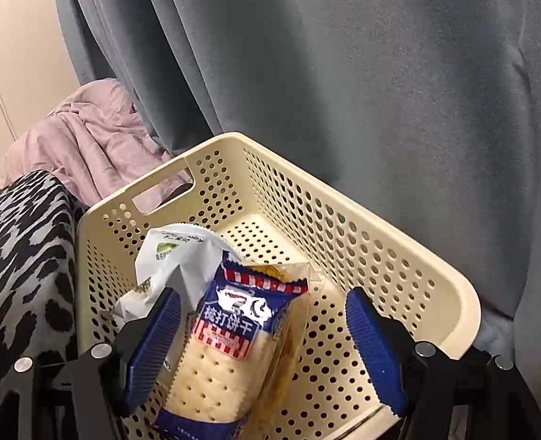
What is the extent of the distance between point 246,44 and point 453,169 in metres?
0.223

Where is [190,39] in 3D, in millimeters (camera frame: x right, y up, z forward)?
(-82, 188, 255)

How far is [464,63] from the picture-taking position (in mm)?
110

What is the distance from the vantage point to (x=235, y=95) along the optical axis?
286 mm

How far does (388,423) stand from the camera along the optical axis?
0.273 ft

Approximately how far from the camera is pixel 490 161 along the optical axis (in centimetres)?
13.2

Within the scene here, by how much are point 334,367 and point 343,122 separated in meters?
0.186

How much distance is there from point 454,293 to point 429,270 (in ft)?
0.063

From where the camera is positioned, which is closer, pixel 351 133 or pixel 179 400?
pixel 179 400

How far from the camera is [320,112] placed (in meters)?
0.303

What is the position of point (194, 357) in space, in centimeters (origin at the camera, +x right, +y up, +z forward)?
(-4.0, -7.4, 14.2)

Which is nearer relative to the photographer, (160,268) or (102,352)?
(102,352)

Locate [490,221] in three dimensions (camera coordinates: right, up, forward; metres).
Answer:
(0.144, -0.001, 0.151)

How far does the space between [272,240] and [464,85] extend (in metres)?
0.240

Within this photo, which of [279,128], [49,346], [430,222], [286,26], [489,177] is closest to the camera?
[49,346]

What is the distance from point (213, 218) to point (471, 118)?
281 mm

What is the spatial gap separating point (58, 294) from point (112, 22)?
0.350 meters

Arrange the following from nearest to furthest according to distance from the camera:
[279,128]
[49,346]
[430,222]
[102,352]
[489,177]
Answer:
[102,352], [49,346], [489,177], [430,222], [279,128]

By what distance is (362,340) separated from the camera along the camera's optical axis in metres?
0.095

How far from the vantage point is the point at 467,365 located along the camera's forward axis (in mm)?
66

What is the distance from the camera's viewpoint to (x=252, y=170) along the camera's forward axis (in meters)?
0.298

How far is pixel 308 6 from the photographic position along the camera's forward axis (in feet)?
0.511

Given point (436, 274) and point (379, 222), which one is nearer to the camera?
point (436, 274)
